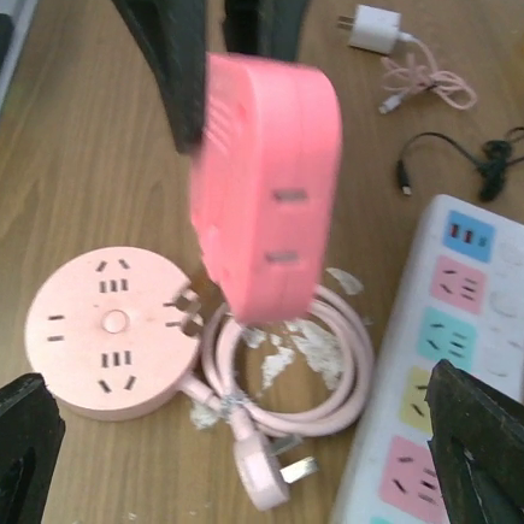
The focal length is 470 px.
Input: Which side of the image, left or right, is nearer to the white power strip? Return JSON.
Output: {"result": "right"}
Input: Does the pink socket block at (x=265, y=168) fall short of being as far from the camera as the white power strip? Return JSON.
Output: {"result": "yes"}
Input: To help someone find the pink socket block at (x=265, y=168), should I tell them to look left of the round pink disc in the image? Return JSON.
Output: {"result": "no"}
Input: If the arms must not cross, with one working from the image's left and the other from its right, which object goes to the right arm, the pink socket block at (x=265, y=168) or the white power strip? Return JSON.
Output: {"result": "the white power strip"}
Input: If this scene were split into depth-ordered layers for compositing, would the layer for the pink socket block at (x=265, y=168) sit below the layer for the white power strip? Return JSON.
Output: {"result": "no"}
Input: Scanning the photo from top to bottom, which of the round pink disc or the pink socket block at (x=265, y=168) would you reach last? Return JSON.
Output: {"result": "the round pink disc"}
